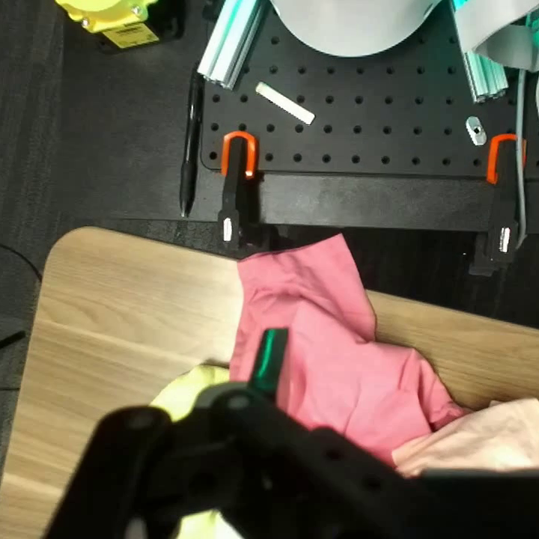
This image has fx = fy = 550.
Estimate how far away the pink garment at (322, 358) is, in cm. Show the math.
True size ~ 23.1 cm
Opposite edges: (251, 258), (392, 458)
Size in the image = sqrt((392 - 251)**2 + (458 - 258)**2) = 245 px
Distance from the camera = focal length * true size / size in the image = 550 * 23.1 / 245 = 51.9 cm
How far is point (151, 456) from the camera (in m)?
0.098
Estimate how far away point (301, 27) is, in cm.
45.4
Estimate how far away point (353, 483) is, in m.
0.084
